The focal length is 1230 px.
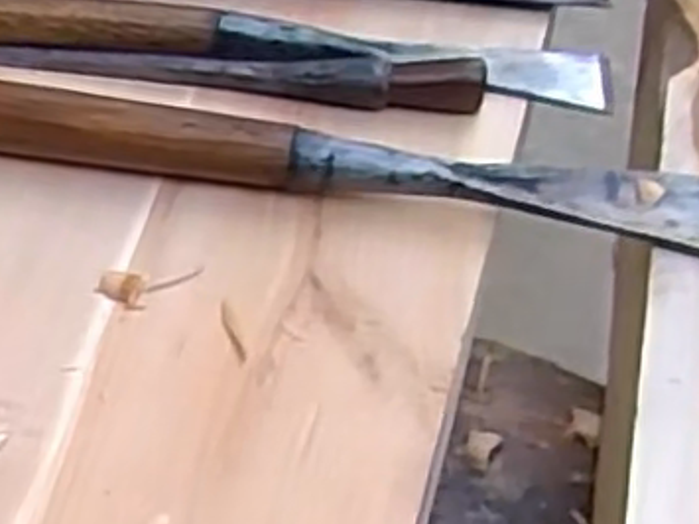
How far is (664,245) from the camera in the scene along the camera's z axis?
294mm

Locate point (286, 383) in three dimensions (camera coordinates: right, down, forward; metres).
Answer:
(-0.014, 0.027, 0.272)

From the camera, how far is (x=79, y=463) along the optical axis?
0.840 feet

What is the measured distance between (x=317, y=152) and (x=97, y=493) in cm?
9.9

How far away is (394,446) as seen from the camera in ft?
0.86

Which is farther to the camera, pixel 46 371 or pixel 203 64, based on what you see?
pixel 203 64

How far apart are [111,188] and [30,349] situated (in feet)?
0.18

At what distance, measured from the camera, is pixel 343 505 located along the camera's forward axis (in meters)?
0.25

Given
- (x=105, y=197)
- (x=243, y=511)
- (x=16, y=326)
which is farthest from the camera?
(x=105, y=197)

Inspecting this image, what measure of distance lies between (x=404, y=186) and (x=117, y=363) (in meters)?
0.08

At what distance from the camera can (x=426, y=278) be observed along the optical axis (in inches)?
11.47

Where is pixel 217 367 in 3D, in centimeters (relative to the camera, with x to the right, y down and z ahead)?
(-3.0, 2.4, 27.4)

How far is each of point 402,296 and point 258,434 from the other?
5.0 cm

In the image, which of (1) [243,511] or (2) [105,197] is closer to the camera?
(1) [243,511]

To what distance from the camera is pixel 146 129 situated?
30.1cm

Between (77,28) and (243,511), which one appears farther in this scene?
(77,28)

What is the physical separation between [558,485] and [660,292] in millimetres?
70

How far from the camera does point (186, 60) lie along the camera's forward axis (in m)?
0.33

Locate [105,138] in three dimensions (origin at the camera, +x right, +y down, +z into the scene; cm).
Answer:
(-6.1, -3.1, 30.2)

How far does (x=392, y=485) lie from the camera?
0.844 ft

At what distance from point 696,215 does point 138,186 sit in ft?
0.44

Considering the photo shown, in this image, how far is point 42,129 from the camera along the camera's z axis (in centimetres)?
30.1

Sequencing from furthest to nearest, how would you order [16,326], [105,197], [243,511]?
[105,197], [16,326], [243,511]
